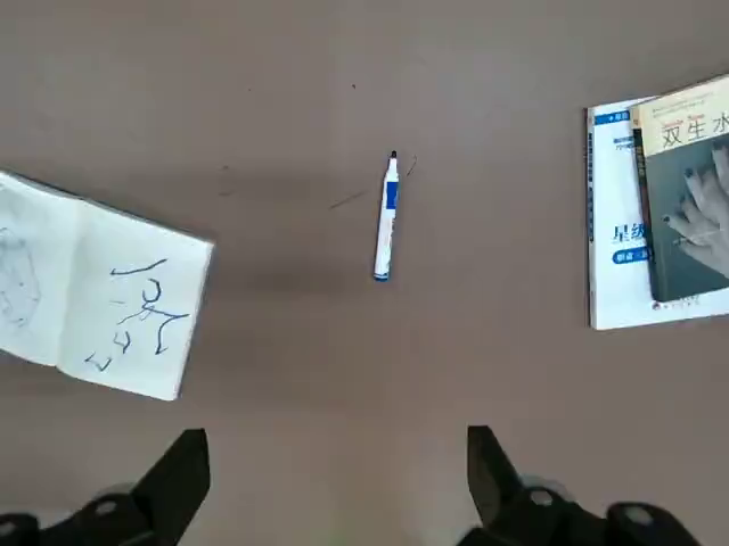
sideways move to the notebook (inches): 11.5 left
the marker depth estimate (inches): 18.2
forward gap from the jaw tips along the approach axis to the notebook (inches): 13.4
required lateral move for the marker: right
